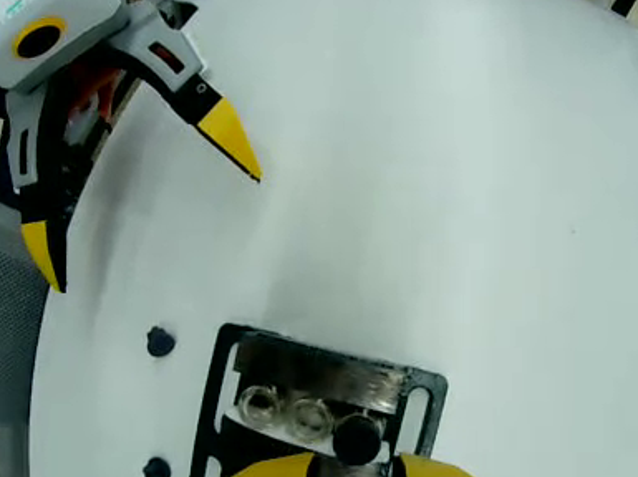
The span of the black rubber stopper at <357, 436> from edge to edge is 2 centimetres.
In the comparison between the black rubber stopper at <357, 436> and the small dark rubber stopper at <158, 342>, the closer to the camera is the black rubber stopper.
